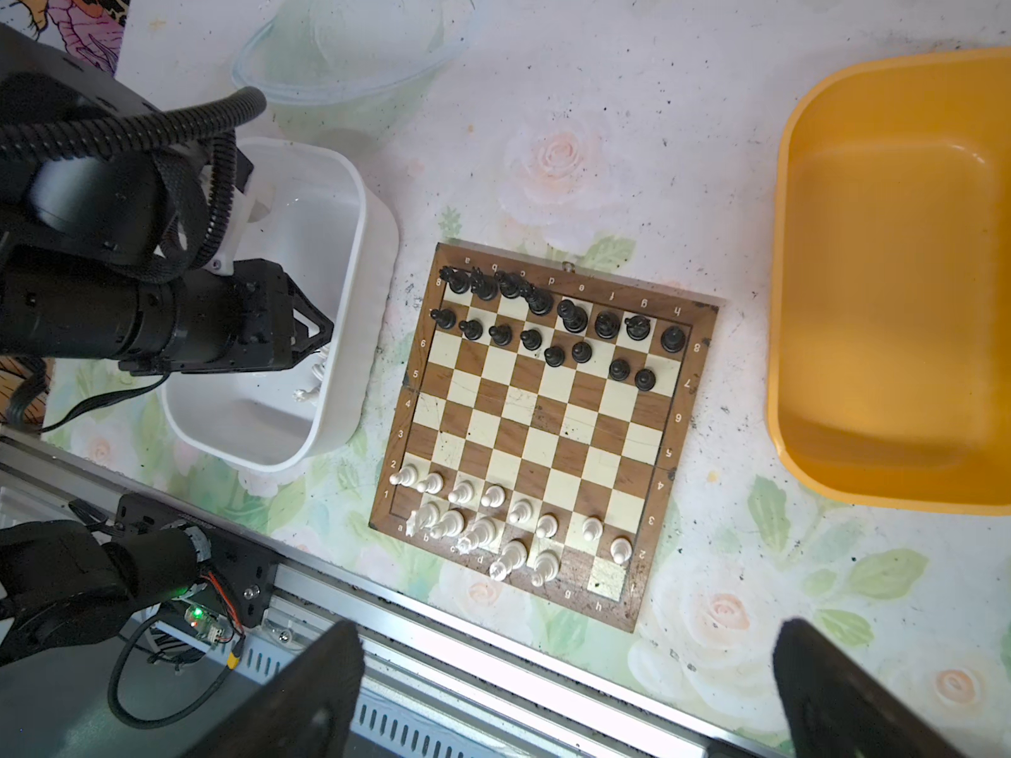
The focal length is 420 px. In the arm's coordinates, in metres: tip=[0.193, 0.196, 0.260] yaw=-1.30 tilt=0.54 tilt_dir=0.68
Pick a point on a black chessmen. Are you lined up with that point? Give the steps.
Black chessmen: pixel (637, 324)
Spot straight below the gripper: (637, 479)
Gap right in the picture ≈ 0.003 m
Gap up in the picture ≈ 0.106 m
Picture right, in the arm's axes = (cos(yaw), sin(yaw)) = (cos(-1.30), sin(-1.30)) = (0.267, -0.964)
Picture up, in the arm's axes = (-sin(yaw), cos(yaw)) = (0.964, 0.267)
Move = gap right * picture right + gap up * picture up = 0.003 * (0.267, -0.964) + 0.106 * (0.964, 0.267) = (0.103, 0.025) m
Target = tip + move = (0.193, 0.196) + (0.103, 0.025) = (0.296, 0.221) m
Distance to move = sqrt(0.103^2 + 0.025^2) = 0.106 m
Lined up (within 0.02 m)? 0.106 >= 0.02, so no
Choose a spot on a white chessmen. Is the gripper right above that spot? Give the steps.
White chessmen: pixel (511, 561)
Spot straight below the gripper: (637, 479)
Gap right in the picture ≈ -0.096 m
Gap up in the picture ≈ -0.058 m
Picture right, in the arm's axes = (cos(yaw), sin(yaw)) = (cos(-1.30), sin(-1.30)) = (0.267, -0.964)
Picture up, in the arm's axes = (-sin(yaw), cos(yaw)) = (0.964, 0.267)
Move = gap right * picture right + gap up * picture up = -0.096 * (0.267, -0.964) + (-0.058) * (0.964, 0.267) = (-0.082, 0.077) m
Target = tip + move = (0.193, 0.196) + (-0.082, 0.077) = (0.111, 0.273) m
Distance to move = sqrt((-0.082)^2 + 0.077^2) = 0.112 m
Lined up (within 0.02 m)? 0.112 >= 0.02, so no
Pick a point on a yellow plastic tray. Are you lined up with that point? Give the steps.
Yellow plastic tray: pixel (941, 290)
Spot straight below the gripper: (637, 479)
Gap right in the picture ≈ 0.210 m
Gap up in the picture ≈ 0.126 m
Picture right, in the arm's axes = (cos(yaw), sin(yaw)) = (cos(-1.30), sin(-1.30)) = (0.267, -0.964)
Picture up, in the arm's axes = (-sin(yaw), cos(yaw)) = (0.964, 0.267)
Move = gap right * picture right + gap up * picture up = 0.210 * (0.267, -0.964) + 0.126 * (0.964, 0.267) = (0.178, -0.169) m
Target = tip + move = (0.193, 0.196) + (0.178, -0.169) = (0.371, 0.027) m
Distance to move = sqrt(0.178^2 + (-0.169)^2) = 0.245 m
Lined up (within 0.02 m)? 0.245 >= 0.02, so no
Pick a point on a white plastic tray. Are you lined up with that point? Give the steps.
White plastic tray: pixel (330, 232)
Spot straight below the gripper: (637, 479)
Gap right in the picture ≈ -0.288 m
Gap up in the picture ≈ 0.212 m
Picture right, in the arm's axes = (cos(yaw), sin(yaw)) = (cos(-1.30), sin(-1.30)) = (0.267, -0.964)
Picture up, in the arm's axes = (-sin(yaw), cos(yaw)) = (0.964, 0.267)
Move = gap right * picture right + gap up * picture up = -0.288 * (0.267, -0.964) + 0.212 * (0.964, 0.267) = (0.127, 0.334) m
Target = tip + move = (0.193, 0.196) + (0.127, 0.334) = (0.320, 0.530) m
Distance to move = sqrt(0.127^2 + 0.334^2) = 0.357 m
Lined up (within 0.02 m)? 0.357 >= 0.02, so no
